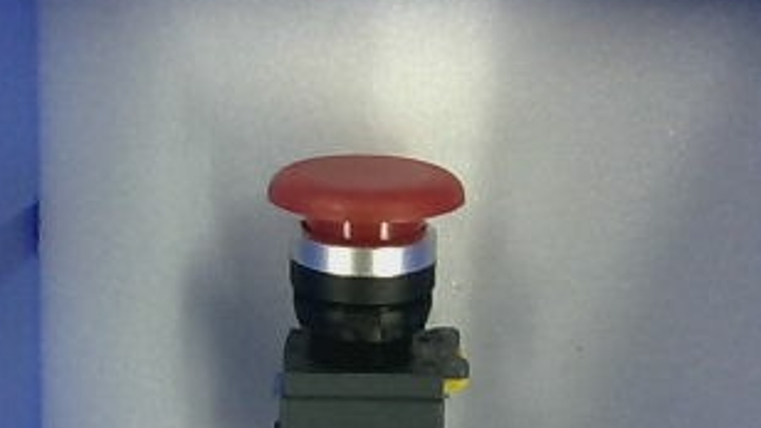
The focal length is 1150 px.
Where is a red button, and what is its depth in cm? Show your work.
Position in the image: (366, 201)
Edges: (273, 201), (463, 201)
Span in the image = 463 - 273 = 190 px
Real span ≈ 3.8 cm
Depth = focal length * real span / span in the image = 1150 * 3.8 / 190 = 23.0 cm
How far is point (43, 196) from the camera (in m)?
0.25
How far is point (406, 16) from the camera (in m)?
0.24
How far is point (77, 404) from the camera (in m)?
0.26
